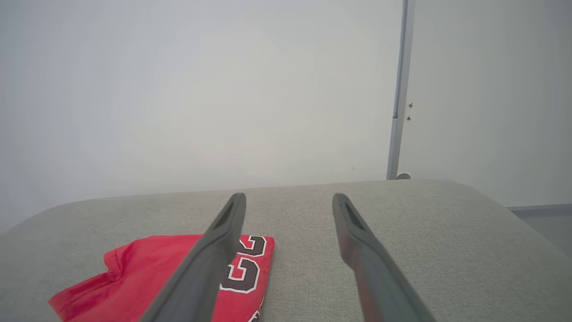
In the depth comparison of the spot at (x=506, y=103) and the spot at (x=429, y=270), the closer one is the spot at (x=429, y=270).
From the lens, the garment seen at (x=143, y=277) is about 25.0 cm away.
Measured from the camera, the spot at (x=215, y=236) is 7.9 cm away.
